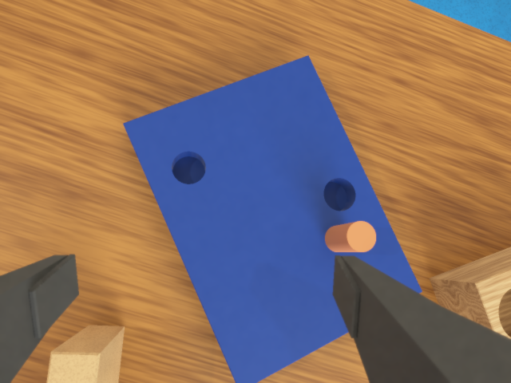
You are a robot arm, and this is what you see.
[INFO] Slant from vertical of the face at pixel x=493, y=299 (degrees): 90°
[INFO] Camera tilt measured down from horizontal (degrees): 77°
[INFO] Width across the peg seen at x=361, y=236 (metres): 0.015 meters
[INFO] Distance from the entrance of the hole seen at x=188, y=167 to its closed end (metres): 0.012 meters
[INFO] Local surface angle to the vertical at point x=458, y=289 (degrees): 0°
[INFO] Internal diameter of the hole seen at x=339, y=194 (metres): 0.020 meters
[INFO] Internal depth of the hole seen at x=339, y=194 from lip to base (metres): 0.013 meters
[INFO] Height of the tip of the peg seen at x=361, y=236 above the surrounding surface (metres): 0.033 meters
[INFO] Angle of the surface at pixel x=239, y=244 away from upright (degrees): 90°
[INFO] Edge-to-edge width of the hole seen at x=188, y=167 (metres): 0.019 meters
